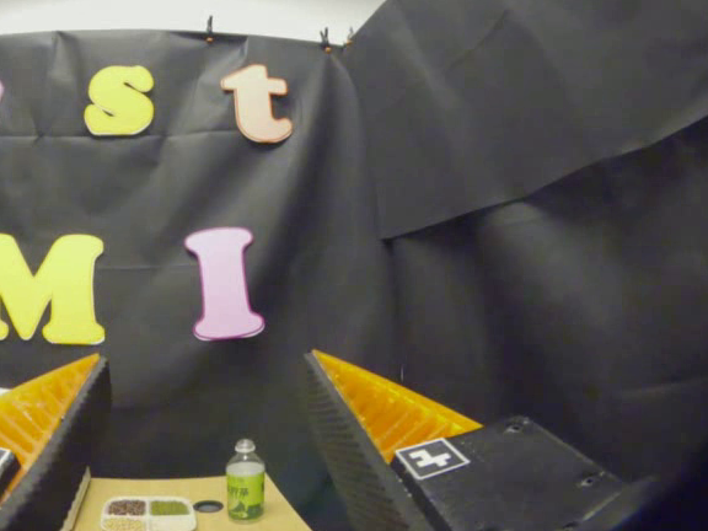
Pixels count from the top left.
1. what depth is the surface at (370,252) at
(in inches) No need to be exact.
roughly 41in
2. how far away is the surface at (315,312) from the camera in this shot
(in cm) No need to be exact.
roughly 97cm
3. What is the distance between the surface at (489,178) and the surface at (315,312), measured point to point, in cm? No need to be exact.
roughly 54cm
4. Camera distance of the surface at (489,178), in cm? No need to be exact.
roughly 79cm
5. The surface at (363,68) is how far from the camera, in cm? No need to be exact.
roughly 108cm
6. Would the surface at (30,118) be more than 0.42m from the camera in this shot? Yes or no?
yes
